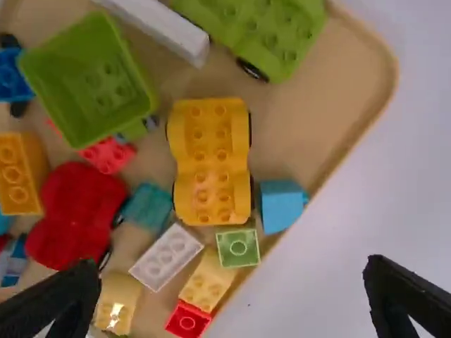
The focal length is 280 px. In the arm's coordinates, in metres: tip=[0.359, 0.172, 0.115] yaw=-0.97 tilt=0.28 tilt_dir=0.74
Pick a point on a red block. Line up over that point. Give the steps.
Red block: at (82, 198)
Where the gripper would land: (238, 191)
Error right in the image ≈ -0.125 m
Error up in the image ≈ -0.009 m
Image right, in the arm's axes = (cos(yaw), sin(yaw)) = (cos(-0.97), sin(-0.97)) = (0.565, -0.825)
Image up, in the arm's axes = (-sin(yaw), cos(yaw)) = (0.825, 0.565)
Move = error right * image right + error up * image up = -0.125 * (0.565, -0.825) + (-0.009) * (0.825, 0.565) = (-0.078, 0.098) m
New position = tip + move = (0.359, 0.172) + (-0.078, 0.098) = (0.281, 0.270) m
Length of the move = sqrt((-0.078)^2 + 0.098^2) = 0.125 m
Lined up before the move (within 0.02 m)? 0.125 >= 0.02, so no
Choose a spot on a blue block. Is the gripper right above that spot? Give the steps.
Blue block: at (284, 198)
Where the gripper would land: (238, 191)
Error right in the image ≈ 0.034 m
Error up in the image ≈ -0.005 m
Image right, in the arm's axes = (cos(yaw), sin(yaw)) = (cos(-0.97), sin(-0.97)) = (0.565, -0.825)
Image up, in the arm's axes = (-sin(yaw), cos(yaw)) = (0.825, 0.565)
Move = error right * image right + error up * image up = 0.034 * (0.565, -0.825) + (-0.005) * (0.825, 0.565) = (0.015, -0.031) m
New position = tip + move = (0.359, 0.172) + (0.015, -0.031) = (0.374, 0.141) m
Length of the move = sqrt(0.015^2 + (-0.031)^2) = 0.034 m
Lined up (within 0.02 m)? 0.034 >= 0.02, so no
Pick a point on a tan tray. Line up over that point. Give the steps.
Tan tray: at (309, 119)
Where the gripper would land: (238, 191)
Error right in the image ≈ 0.056 m
Error up in the image ≈ 0.052 m
Image right, in the arm's axes = (cos(yaw), sin(yaw)) = (cos(-0.97), sin(-0.97)) = (0.565, -0.825)
Image up, in the arm's axes = (-sin(yaw), cos(yaw)) = (0.825, 0.565)
Move = error right * image right + error up * image up = 0.056 * (0.565, -0.825) + 0.052 * (0.825, 0.565) = (0.075, -0.017) m
New position = tip + move = (0.359, 0.172) + (0.075, -0.017) = (0.434, 0.155) m
Length of the move = sqrt(0.075^2 + (-0.017)^2) = 0.077 m
Lined up before the move (within 0.02 m)? 0.077 >= 0.02, so no
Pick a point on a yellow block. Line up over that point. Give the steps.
Yellow block: at (24, 163)
Where the gripper would land: (238, 191)
Error right in the image ≈ -0.167 m
Error up in the image ≈ 0.020 m
Image right, in the arm's axes = (cos(yaw), sin(yaw)) = (cos(-0.97), sin(-0.97)) = (0.565, -0.825)
Image up, in the arm's axes = (-sin(yaw), cos(yaw)) = (0.825, 0.565)
Move = error right * image right + error up * image up = -0.167 * (0.565, -0.825) + 0.020 * (0.825, 0.565) = (-0.078, 0.149) m
New position = tip + move = (0.359, 0.172) + (-0.078, 0.149) = (0.281, 0.321) m
Length of the move = sqrt((-0.078)^2 + 0.149^2) = 0.168 m
Lined up before the move (within 0.02 m)? 0.168 >= 0.02, so no
